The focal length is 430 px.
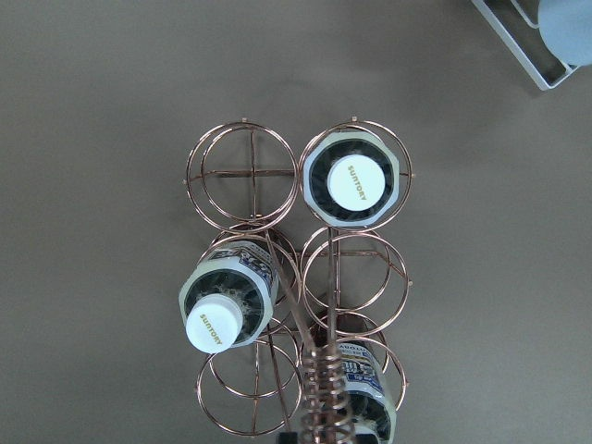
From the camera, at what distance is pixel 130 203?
1.473 ft

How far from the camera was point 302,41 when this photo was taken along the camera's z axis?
0.428 metres

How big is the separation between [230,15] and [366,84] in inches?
5.94

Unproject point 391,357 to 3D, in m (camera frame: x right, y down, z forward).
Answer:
(0.105, 0.146, 0.473)

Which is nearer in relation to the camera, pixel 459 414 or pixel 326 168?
pixel 326 168

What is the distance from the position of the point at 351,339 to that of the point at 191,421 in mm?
220

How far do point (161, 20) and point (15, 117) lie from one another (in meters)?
0.179

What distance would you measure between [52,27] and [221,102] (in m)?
0.183

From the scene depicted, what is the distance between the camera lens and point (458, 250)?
455 mm

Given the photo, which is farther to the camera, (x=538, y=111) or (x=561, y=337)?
(x=561, y=337)

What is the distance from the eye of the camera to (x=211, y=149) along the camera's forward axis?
17.41 inches

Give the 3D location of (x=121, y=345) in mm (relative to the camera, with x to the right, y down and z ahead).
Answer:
(-191, 132, 470)

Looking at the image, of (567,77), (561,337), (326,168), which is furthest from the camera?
(561,337)

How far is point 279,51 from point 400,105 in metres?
0.132

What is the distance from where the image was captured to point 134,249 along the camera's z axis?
455mm

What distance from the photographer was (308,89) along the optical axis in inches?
17.07

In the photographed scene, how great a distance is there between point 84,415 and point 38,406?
53 millimetres

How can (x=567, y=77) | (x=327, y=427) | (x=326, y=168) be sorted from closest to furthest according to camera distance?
(x=327, y=427), (x=326, y=168), (x=567, y=77)

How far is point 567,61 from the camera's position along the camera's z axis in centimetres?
34.7

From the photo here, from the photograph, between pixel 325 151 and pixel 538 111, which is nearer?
pixel 325 151

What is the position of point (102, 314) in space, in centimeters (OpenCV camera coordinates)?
(-21.0, 9.7, 46.5)

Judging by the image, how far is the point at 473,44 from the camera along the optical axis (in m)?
0.428

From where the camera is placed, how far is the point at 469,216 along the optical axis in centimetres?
45.0
